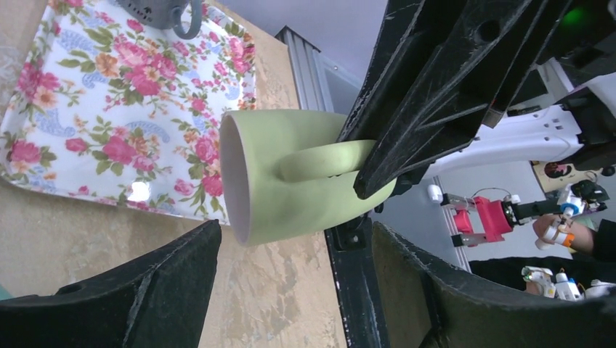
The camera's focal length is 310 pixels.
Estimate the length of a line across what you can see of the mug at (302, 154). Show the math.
Real size ≈ 7.0 cm
Endpoints: (294, 110), (318, 231)
Apparent size = √((318 − 294)² + (231 − 110)²) = 123 px
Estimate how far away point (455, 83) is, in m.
0.122
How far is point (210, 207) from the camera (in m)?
0.312
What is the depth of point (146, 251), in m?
0.256
